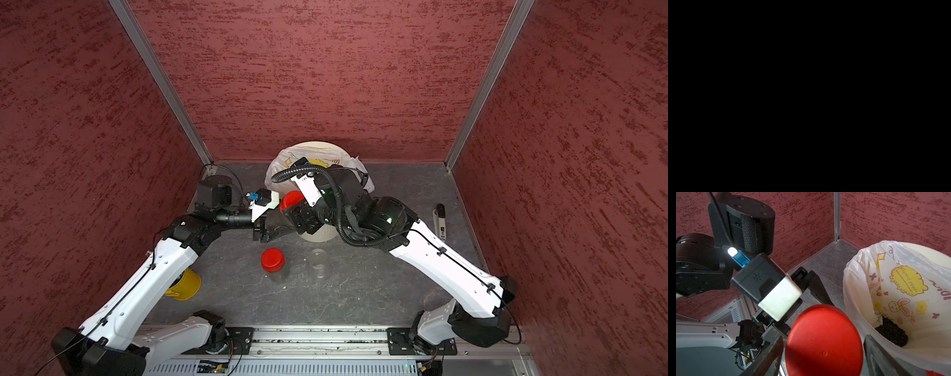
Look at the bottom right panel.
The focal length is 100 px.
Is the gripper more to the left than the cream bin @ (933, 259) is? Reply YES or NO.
YES
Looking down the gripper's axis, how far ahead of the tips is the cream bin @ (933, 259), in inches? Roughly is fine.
7 in in the pointing direction.
